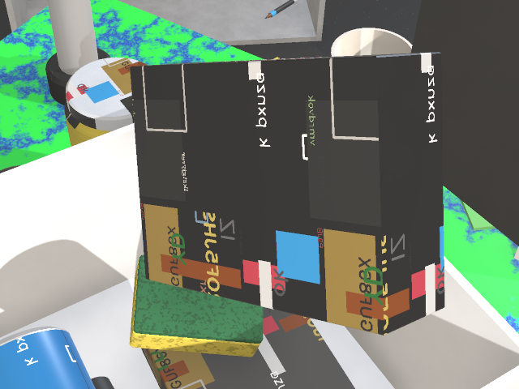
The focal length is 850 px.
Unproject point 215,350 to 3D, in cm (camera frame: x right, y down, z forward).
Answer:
(-3.3, 11.6, 63.1)

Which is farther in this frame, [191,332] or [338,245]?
[191,332]

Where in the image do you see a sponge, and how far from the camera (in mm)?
(191, 320), 612 mm

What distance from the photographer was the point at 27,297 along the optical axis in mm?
668

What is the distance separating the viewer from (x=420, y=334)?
0.59 metres

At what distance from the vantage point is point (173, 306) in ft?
2.02

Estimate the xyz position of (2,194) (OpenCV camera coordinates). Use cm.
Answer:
(-17.6, 0.0, 58.1)

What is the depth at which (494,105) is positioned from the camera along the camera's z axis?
590mm

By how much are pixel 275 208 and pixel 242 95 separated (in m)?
0.07

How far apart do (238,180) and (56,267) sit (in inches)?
8.50

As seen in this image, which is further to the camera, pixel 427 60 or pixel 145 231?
pixel 145 231

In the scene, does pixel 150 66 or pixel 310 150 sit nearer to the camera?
pixel 310 150

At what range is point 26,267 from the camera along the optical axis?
0.64 meters

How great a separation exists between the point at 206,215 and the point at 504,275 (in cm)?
32.7

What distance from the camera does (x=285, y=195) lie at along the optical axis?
49.3 cm

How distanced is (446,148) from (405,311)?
0.22m

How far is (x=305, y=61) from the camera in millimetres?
466

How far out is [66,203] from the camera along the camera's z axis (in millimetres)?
621
